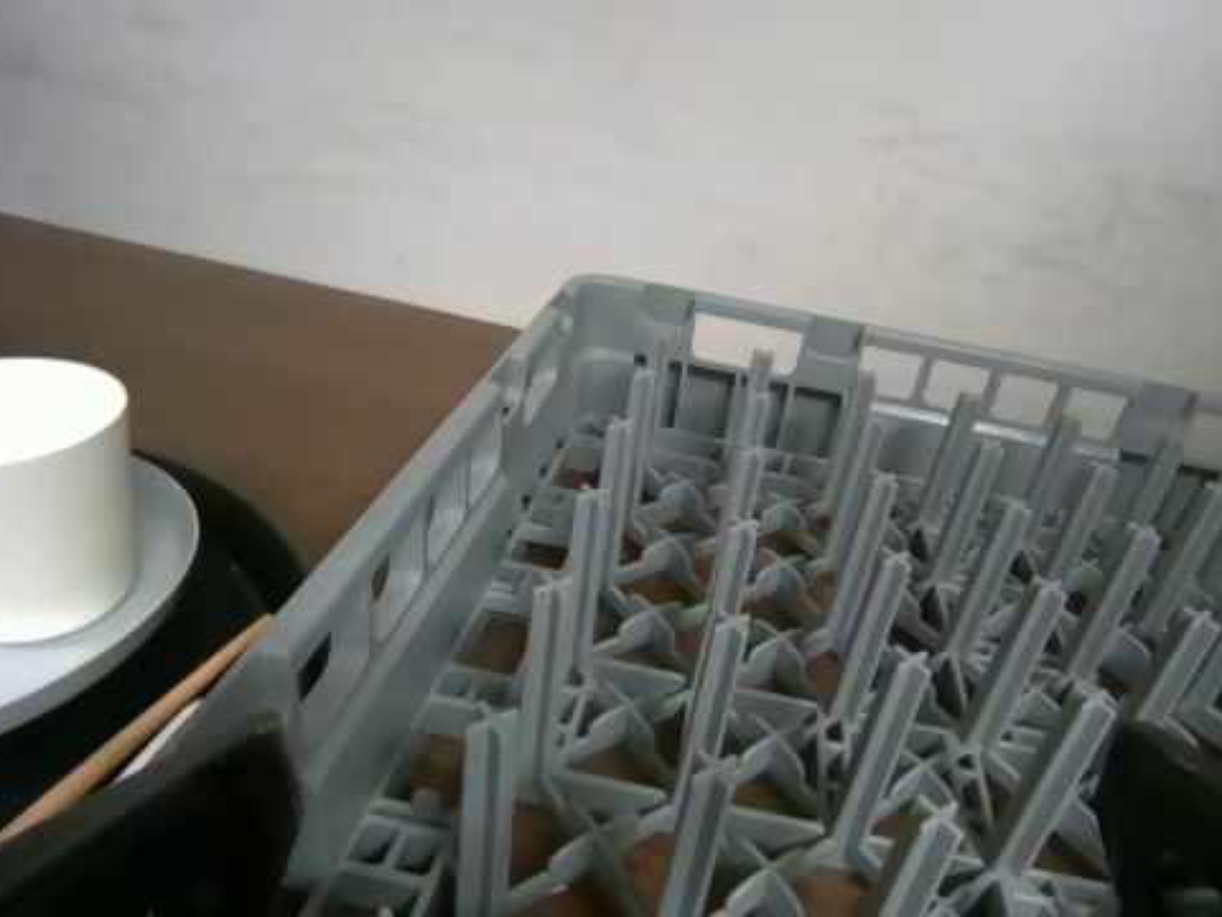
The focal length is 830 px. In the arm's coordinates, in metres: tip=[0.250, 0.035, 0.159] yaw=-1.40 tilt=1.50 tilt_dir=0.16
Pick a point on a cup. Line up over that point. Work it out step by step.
Cup: pixel (8, 497)
Going straight down, the gripper lands: below the image
Offset right in the image ≈ -0.201 m
Offset up in the image ≈ 0.148 m
Image right, in the arm's axes = (cos(yaw), sin(yaw)) = (cos(-1.40), sin(-1.40)) = (0.170, -0.985)
Image up, in the arm's axes = (-sin(yaw), cos(yaw)) = (0.985, 0.170)
Move = offset right * image right + offset up * image up = -0.201 * (0.170, -0.985) + 0.148 * (0.985, 0.170) = (0.112, 0.223) m
Goal = tip + move = (0.250, 0.035) + (0.112, 0.223) = (0.362, 0.258) m
Distance to move = sqrt(0.112^2 + 0.223^2) = 0.250 m
Lined up to begin with (within 0.02 m)? 0.250 >= 0.02, so no
